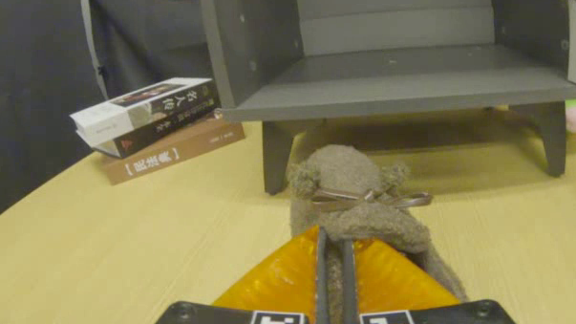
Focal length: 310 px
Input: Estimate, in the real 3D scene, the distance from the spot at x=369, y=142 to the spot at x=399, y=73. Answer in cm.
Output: It's about 13.8 cm.
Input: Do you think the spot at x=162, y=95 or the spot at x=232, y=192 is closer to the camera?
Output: The spot at x=232, y=192 is closest.
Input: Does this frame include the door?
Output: No.
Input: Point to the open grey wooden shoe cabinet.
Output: x=259, y=8
